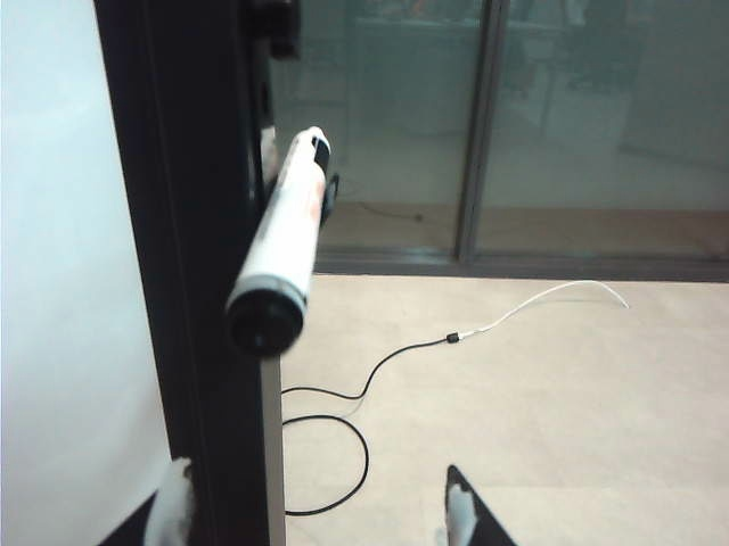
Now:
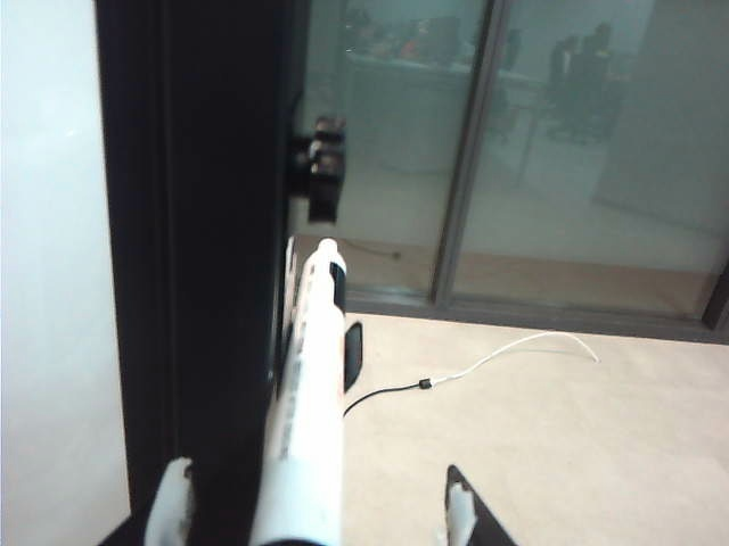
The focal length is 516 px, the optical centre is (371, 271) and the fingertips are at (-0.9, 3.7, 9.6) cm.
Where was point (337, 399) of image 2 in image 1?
[311, 217]
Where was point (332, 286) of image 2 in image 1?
[313, 150]
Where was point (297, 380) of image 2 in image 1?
[277, 201]
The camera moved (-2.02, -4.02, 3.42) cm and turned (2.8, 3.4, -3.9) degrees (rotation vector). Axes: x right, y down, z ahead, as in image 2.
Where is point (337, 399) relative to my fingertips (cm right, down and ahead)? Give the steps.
Match in image 1: (311, 217)
Lens distortion: small
Corrected for the turn = (311, 217) rotated by (-2.8, -3.4, 3.9) degrees = (283, 237)
Shift in y = 237 - 399 = -162 px
Pixels from centre = 237 - 271 = -34 px
Depth = (focal length * move down - pixels from centre * move ahead) / shift = (516 * (-4.02) - (-34) * 3.42) / (-162) = (-2074.32 - (-116.28)) / (-162) = -1958.04 / (-162) = 12.1 cm
Right of the camera = (x - centre x) * depth / focal length = (337 - 371) * 12.1 / 516 = -0.8 cm
Down from the camera = (y - centre y) * depth / focal length = (399 - 271) * 12.1 / 516 = 3.0 cm
Offset = (right, down, depth) - fingertips = (-0.8, 3.0, 12.1) - (-0.9, 3.7, 9.6) = (0.1, -0.7, 2.5) cm
Between the fingers? no
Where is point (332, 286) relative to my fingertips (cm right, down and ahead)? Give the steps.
Match in image 1: (313, 150)
Lens distortion: small
Corrected for the turn = (313, 150) rotated by (-2.8, -3.4, 3.9) degrees = (290, 171)
Shift in y = 171 - 286 = -115 px
Pixels from centre = 171 - 271 = -100 px
Depth = (focal length * move down - pixels from centre * move ahead) / shift = (516 * (-4.02) - (-100) * 3.42) / (-115) = (-2074.32 - (-342)) / (-115) = -1732.32 / (-115) = 15.1 cm
Right of the camera = (x - centre x) * depth / focal length = (332 - 371) * 15.1 / 516 = -1.1 cm
Down from the camera = (y - centre y) * depth / focal length = (286 - 271) * 15.1 / 516 = 0.4 cm
Offset = (right, down, depth) - fingertips = (-1.1, 0.4, 15.1) - (-0.9, 3.7, 9.6) = (-0.2, -3.3, 5.5) cm
Between the fingers? no
